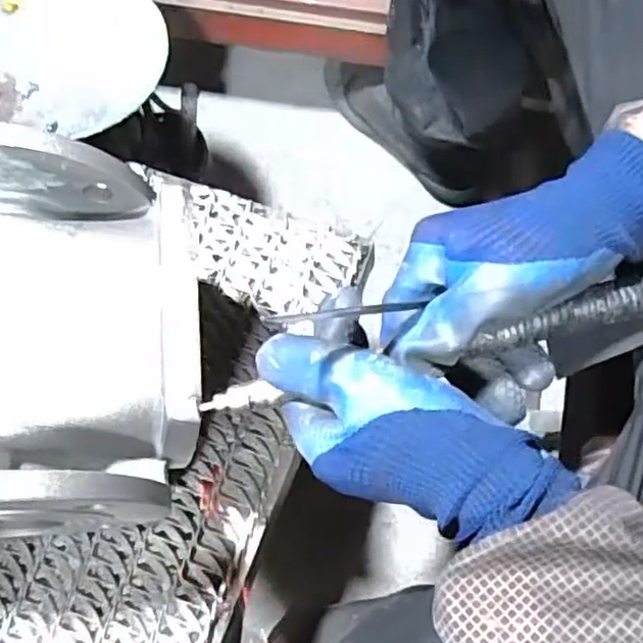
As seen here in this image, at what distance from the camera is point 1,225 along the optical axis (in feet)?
1.200

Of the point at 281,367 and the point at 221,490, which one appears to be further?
the point at 221,490

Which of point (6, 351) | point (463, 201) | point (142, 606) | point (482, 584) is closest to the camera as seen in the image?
point (482, 584)

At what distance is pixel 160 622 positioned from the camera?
430 mm

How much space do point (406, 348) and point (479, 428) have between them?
0.172 feet

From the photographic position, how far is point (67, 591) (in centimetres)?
43.8

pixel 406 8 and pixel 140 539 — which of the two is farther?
pixel 406 8

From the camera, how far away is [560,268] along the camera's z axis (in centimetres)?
29.1

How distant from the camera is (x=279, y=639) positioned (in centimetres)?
56.5

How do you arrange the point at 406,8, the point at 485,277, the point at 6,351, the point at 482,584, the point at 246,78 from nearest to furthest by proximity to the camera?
the point at 482,584
the point at 485,277
the point at 6,351
the point at 406,8
the point at 246,78

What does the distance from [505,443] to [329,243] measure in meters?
0.276

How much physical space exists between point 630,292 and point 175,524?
0.318 m

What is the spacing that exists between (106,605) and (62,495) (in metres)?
0.172

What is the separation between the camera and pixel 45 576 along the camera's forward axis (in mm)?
441

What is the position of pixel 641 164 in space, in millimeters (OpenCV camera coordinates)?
(136, -66, 289)

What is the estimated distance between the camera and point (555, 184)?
1.028 feet

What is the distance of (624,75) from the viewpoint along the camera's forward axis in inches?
13.84

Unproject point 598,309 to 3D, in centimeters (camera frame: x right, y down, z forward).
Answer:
(13.3, -0.5, 32.4)

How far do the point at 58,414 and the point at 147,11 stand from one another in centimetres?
36.7

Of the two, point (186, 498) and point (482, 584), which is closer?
point (482, 584)

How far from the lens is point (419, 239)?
1.068 ft

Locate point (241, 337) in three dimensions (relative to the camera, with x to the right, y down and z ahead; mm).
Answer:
(-59, 13, 501)

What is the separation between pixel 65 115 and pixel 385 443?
0.386 meters
